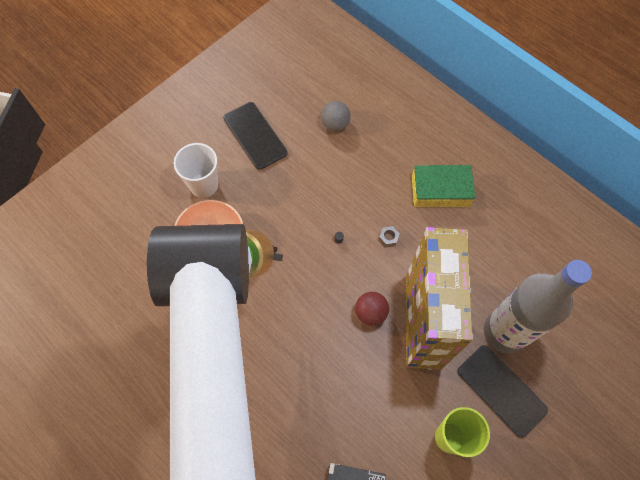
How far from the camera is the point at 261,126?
1.145 metres

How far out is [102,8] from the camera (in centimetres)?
212.4

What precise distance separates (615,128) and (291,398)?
0.730 metres

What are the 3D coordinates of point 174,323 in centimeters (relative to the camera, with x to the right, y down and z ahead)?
(-14.7, 8.4, 59.8)

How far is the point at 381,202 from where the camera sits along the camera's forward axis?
109.3 centimetres

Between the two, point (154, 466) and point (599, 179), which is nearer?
point (154, 466)

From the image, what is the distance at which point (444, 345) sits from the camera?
0.813 metres

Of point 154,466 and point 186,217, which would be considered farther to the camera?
point 186,217

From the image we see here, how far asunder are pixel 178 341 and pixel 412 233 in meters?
0.591

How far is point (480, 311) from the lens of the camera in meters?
1.013

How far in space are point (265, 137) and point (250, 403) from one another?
49.5cm

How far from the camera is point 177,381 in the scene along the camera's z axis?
54.4 centimetres

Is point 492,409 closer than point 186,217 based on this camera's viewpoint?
Yes

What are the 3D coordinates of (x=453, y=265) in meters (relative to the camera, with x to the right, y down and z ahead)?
(0.185, 0.035, 0.818)

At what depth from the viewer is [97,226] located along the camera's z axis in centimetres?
107.0

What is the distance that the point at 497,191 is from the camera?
1103mm

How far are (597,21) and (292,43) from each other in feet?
4.665
